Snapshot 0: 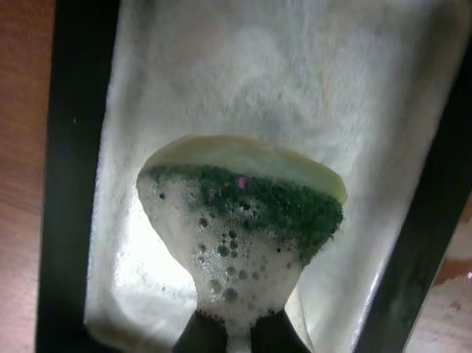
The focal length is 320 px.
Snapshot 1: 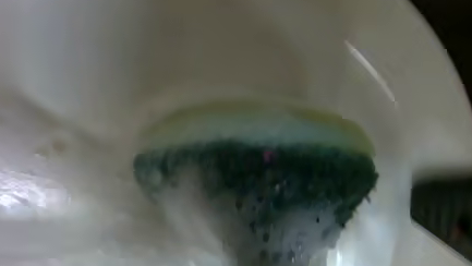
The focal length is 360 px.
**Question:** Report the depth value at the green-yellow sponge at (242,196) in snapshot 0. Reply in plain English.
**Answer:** From the look of it, the green-yellow sponge at (242,196) in snapshot 0 is 2.7 inches from the camera.

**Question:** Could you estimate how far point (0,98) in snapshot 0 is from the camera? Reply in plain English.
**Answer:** The depth of point (0,98) in snapshot 0 is 8.2 inches.

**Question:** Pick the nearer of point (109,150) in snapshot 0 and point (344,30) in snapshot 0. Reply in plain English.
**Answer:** For point (109,150) in snapshot 0 versus point (344,30) in snapshot 0, closer to the camera is point (344,30) in snapshot 0.

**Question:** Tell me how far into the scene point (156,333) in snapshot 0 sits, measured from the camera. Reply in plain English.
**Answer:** The camera's distance to point (156,333) in snapshot 0 comes out to 8.5 inches.

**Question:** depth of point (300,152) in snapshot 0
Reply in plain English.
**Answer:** The range from the camera to point (300,152) in snapshot 0 is 6.7 inches.

